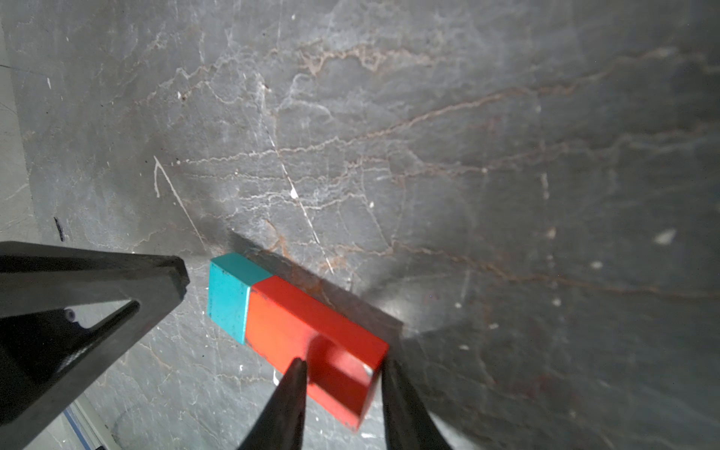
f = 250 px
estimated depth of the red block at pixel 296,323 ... 9.7 centimetres.
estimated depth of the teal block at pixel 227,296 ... 11.7 centimetres.
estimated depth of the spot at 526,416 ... 7.4 centimetres.
